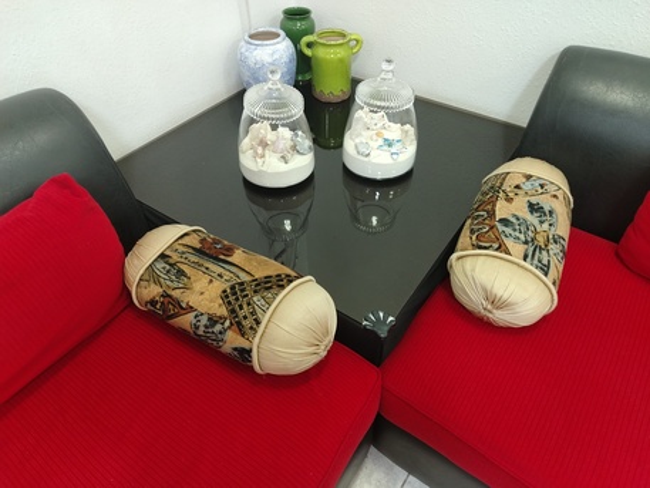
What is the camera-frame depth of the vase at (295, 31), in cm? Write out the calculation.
Edge pixels: (289, 7), (310, 80)
True span across the view ≈ 26.3 cm
Span in pixels = √((310 - 289)² + (80 - 7)²) = 76 px
Focal length ≈ 450 px
Depth = focal length × true span / span in pixels = 450 × 26.3 / 76 = 155.7 cm
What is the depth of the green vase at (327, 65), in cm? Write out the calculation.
Edge pixels: (331, 28), (331, 102)
True span across the view ≈ 24.1 cm
Span in pixels = 102 - 28 = 74 px
Depth = focal length × true span / span in pixels = 450 × 24.1 / 74 = 146.6 cm
